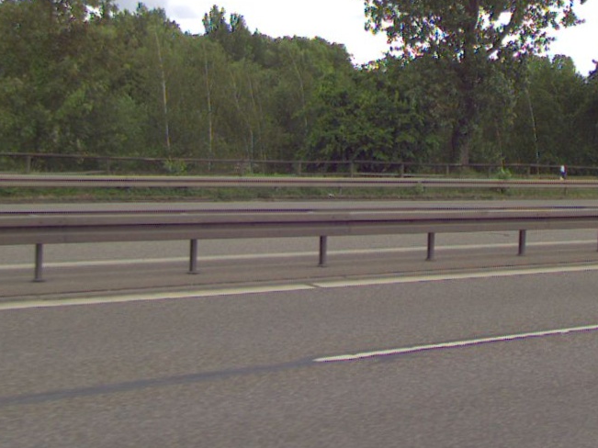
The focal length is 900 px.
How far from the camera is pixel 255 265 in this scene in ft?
37.5

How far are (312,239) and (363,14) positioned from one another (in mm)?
32914

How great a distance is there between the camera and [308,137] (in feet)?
143

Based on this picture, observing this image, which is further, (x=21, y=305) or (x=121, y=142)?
(x=121, y=142)

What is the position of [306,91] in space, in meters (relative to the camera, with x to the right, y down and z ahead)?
(0.39, -6.97, 48.95)

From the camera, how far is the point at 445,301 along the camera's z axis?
907cm

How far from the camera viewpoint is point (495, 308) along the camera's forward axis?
8812mm

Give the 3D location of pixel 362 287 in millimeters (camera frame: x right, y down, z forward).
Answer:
(695, 665, 9963)

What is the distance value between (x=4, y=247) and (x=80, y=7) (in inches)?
868

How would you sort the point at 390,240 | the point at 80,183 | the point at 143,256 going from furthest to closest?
the point at 80,183, the point at 390,240, the point at 143,256

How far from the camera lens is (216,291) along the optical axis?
9.35 metres

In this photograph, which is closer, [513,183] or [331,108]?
[513,183]

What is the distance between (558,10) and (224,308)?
39.4 m

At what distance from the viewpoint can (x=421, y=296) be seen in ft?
30.8

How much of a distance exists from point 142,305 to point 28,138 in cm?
2656

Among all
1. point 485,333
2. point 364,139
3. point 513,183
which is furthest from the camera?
point 364,139

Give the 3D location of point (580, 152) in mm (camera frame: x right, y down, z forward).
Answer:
(18339, -4506, 58936)

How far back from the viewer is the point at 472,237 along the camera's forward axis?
52.3 ft

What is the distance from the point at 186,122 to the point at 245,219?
29708mm

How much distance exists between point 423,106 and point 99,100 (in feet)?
49.6

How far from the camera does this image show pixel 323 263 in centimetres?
1173

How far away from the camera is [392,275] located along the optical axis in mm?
10845

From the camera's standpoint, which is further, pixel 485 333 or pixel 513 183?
pixel 513 183
